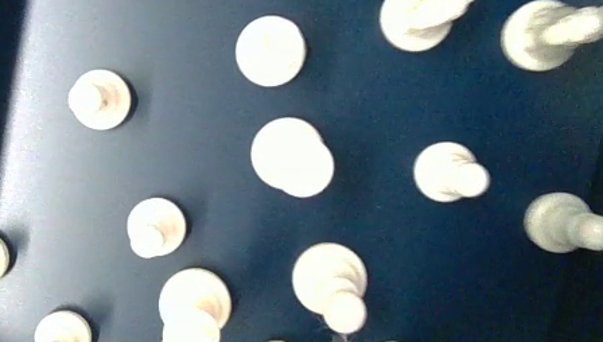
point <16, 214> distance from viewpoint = 15 centimetres.
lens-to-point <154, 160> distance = 16 centimetres.
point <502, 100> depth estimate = 16 centimetres.
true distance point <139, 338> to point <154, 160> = 5 centimetres.
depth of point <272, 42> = 15 centimetres.
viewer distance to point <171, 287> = 16 centimetres.
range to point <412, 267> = 17 centimetres.
